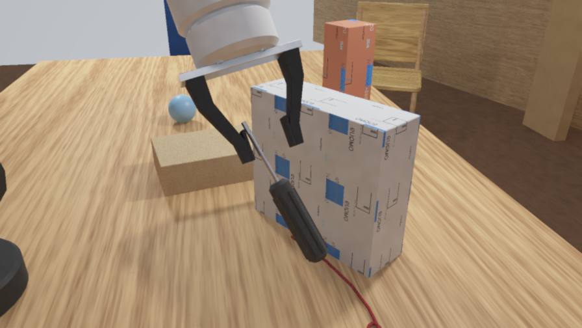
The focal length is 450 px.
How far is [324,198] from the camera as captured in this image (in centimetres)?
50.6

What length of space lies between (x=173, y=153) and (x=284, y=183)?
0.381 metres

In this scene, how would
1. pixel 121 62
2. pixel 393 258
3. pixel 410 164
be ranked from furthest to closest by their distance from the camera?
pixel 121 62 → pixel 393 258 → pixel 410 164

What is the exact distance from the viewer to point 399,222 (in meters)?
0.501

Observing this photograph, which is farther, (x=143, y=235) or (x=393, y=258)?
(x=143, y=235)

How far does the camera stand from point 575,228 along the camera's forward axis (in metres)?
2.053

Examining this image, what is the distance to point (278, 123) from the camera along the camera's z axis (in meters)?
0.526

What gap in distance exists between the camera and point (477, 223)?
1.943 ft

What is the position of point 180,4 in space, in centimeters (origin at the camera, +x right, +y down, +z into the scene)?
(-7.6, -10.9, 30.7)

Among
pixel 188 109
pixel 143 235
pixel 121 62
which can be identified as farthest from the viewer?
pixel 121 62

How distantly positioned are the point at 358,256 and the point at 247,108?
1.892 ft

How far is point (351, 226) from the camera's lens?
48.8 cm

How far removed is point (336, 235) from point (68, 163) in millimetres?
494

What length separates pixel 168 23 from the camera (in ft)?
7.473

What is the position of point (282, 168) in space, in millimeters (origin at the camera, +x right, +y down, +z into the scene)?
(-11, 5, 546)

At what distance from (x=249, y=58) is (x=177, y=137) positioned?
425mm

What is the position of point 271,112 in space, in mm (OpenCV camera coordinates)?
(-24, -61, 529)

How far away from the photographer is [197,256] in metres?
0.527

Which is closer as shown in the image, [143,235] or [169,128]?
[143,235]

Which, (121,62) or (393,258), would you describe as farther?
(121,62)

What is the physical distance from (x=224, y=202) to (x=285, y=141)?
0.536 feet

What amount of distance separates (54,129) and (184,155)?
0.382m

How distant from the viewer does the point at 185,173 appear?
25.46 inches
